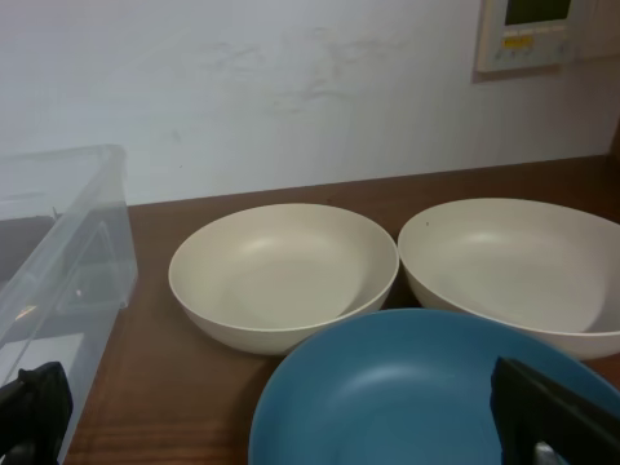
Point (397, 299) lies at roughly 39 centimeters from the camera.
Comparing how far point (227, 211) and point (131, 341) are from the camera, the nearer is point (131, 341).
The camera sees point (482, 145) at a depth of 64 centimeters.
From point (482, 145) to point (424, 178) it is 10 centimeters.
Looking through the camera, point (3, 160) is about 39 centimeters away.
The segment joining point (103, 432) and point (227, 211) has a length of 34 centimeters.
